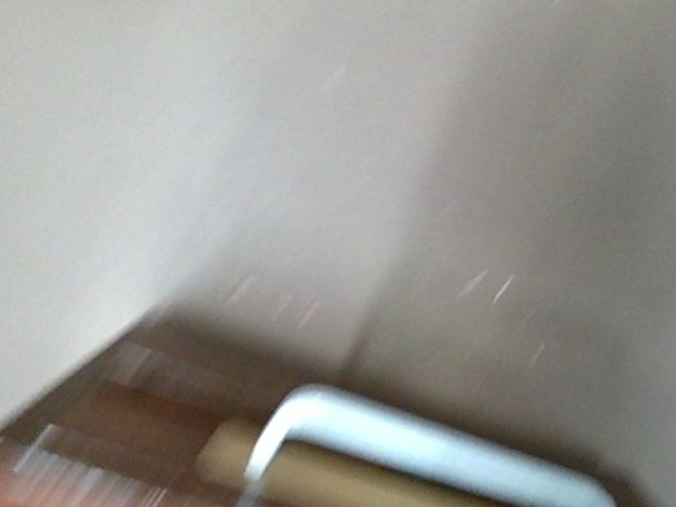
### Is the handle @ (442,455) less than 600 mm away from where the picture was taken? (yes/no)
Yes.

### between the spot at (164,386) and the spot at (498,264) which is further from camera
spot at (498,264)

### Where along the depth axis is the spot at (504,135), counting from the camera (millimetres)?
432

